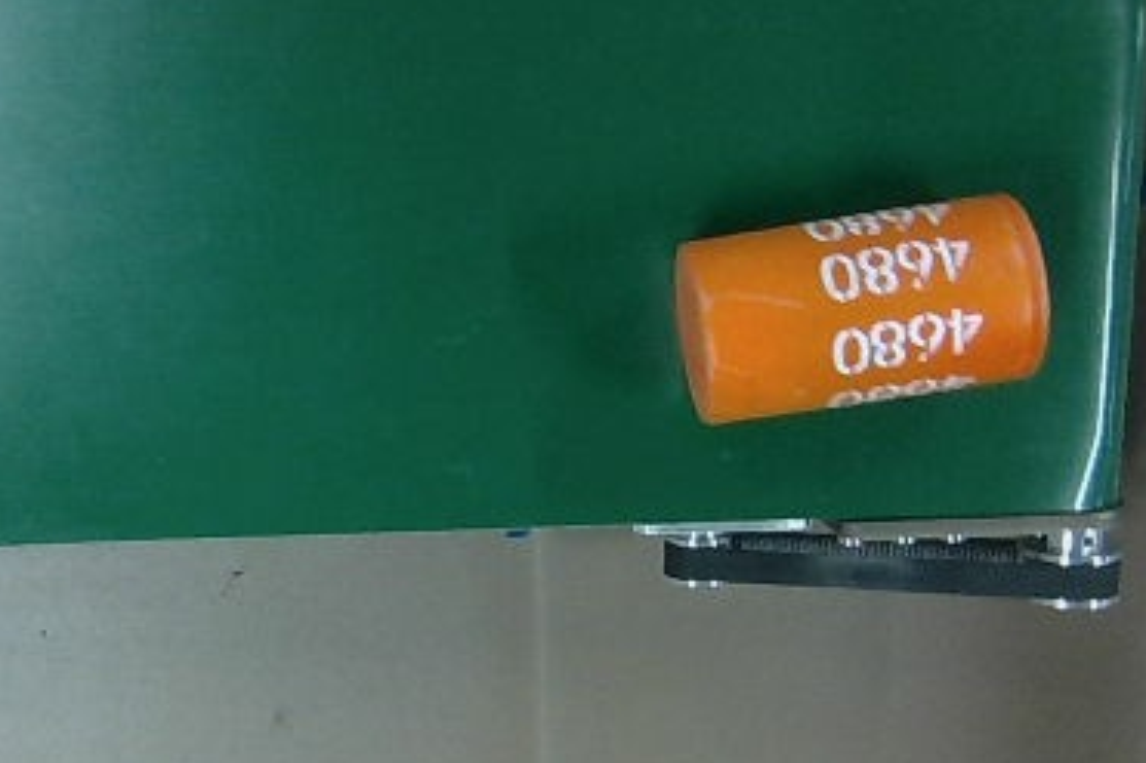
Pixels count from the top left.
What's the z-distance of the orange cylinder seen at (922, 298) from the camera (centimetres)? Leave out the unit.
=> 35.4
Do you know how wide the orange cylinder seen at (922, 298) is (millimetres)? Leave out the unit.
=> 47
